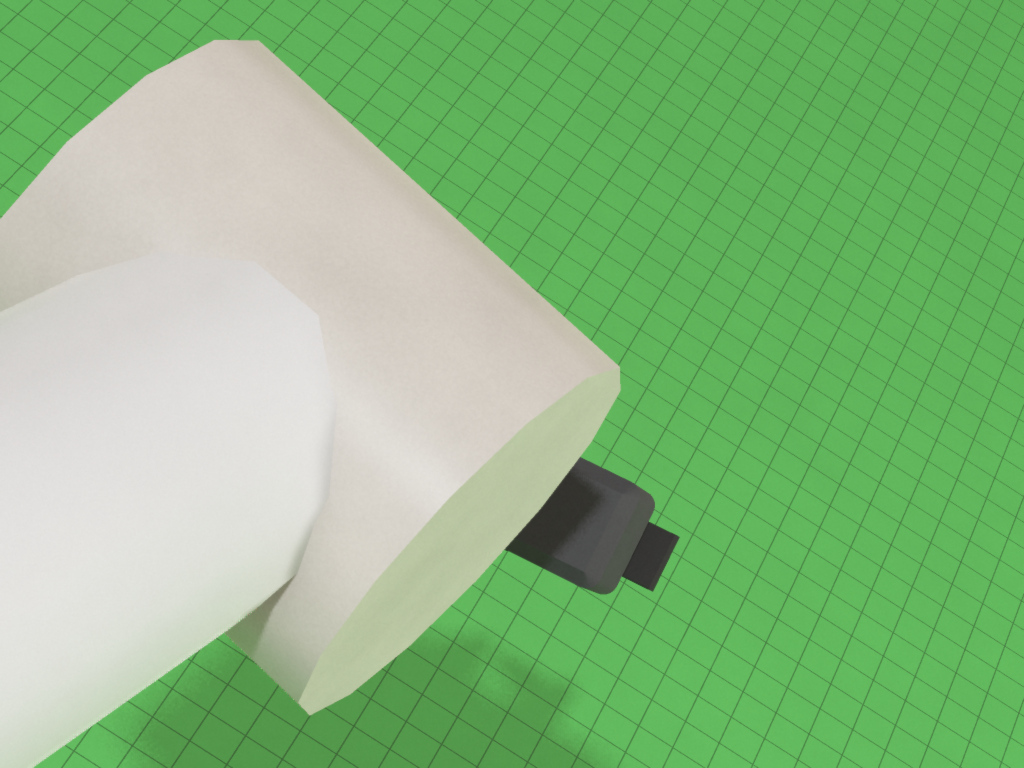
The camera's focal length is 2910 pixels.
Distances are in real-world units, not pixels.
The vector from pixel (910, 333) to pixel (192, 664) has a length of 48.6 centimeters.
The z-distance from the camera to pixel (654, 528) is 73.9 centimeters.
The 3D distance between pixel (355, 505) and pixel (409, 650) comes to 66.2 centimeters.
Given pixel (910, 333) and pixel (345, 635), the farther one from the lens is pixel (910, 333).
